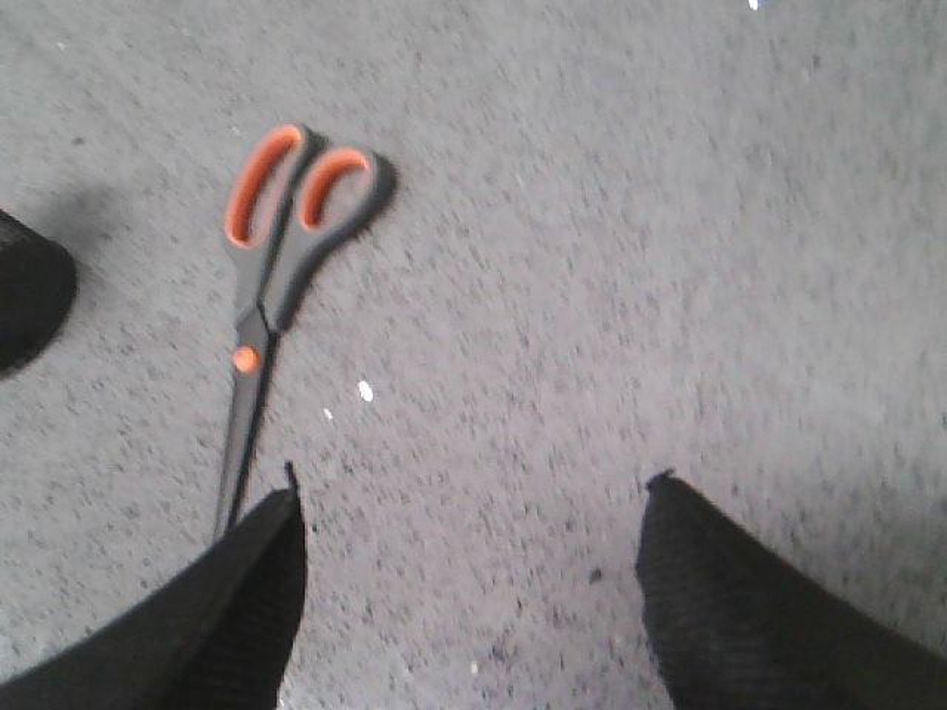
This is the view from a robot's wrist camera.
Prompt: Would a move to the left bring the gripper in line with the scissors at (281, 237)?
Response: Yes

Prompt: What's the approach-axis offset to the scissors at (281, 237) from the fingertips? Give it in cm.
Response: 23.0 centimeters

